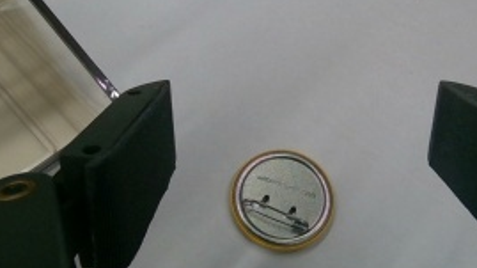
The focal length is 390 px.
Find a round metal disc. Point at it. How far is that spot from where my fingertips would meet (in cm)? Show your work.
Where the fingertips would meet: at (312, 110), depth ≈ 11.2 cm
Round metal disc: at (282, 196), depth ≈ 16.6 cm
Forward = object depth - fingertip depth = 16.6 - 11.2 = 5.4 cm
Right of the fingertips ≈ -0.8 cm
Down from the fingertips ≈ 3.8 cm
Straight-line distance = sqrt(forward^2 + right^2 + down^2) = sqrt(5.4^2 + (-0.8)^2 + 3.8^2) = 6.7 cm
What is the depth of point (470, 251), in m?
0.161
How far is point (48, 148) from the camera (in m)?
0.166
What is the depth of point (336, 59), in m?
0.213
